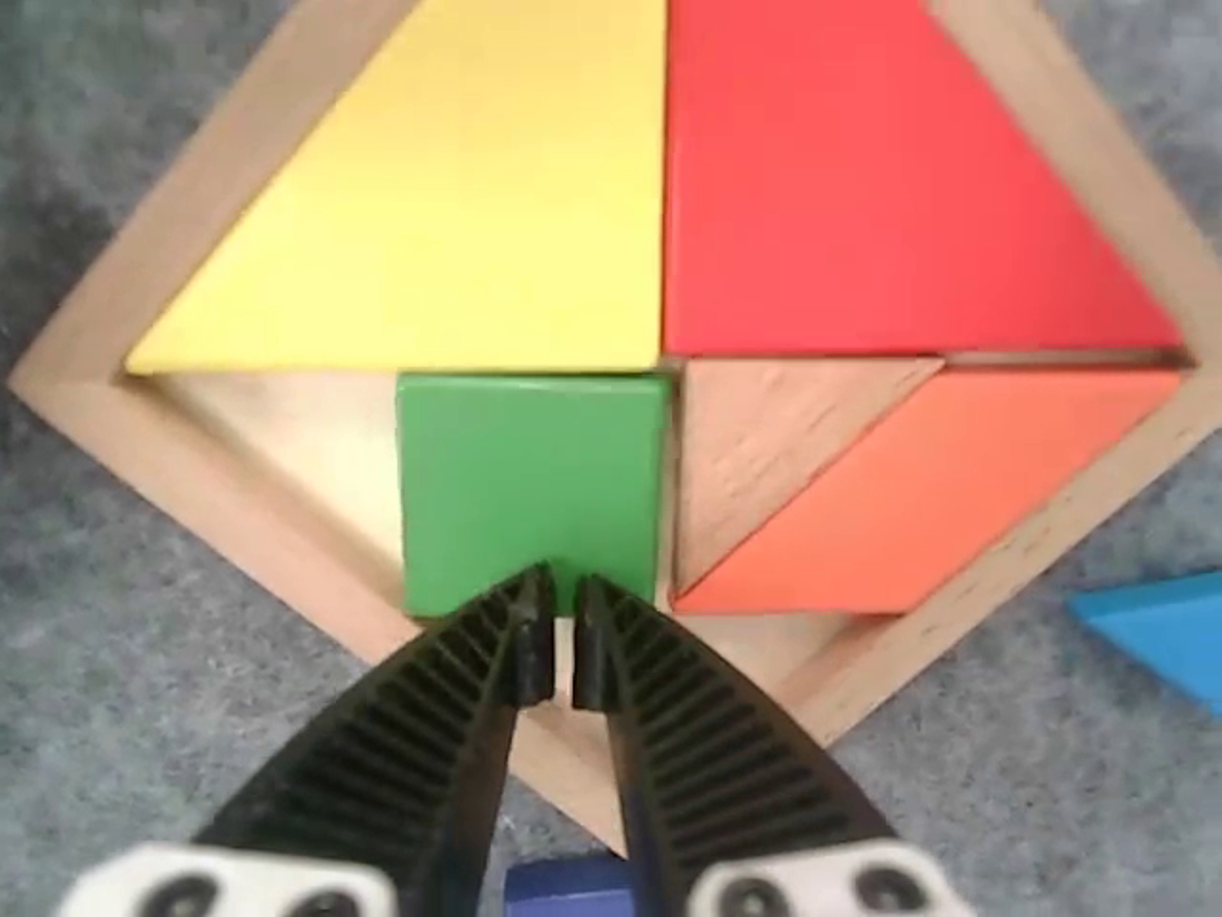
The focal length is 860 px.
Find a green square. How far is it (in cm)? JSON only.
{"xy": [537, 488], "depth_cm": 11.9}
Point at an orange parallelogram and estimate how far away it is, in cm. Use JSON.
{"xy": [917, 488], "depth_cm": 12.1}
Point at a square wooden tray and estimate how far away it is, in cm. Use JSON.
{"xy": [193, 501], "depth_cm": 12.1}
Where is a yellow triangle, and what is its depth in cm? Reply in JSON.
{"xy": [461, 213], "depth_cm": 10.8}
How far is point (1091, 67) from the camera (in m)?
0.115
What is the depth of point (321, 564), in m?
0.124
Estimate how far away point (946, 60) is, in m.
0.104
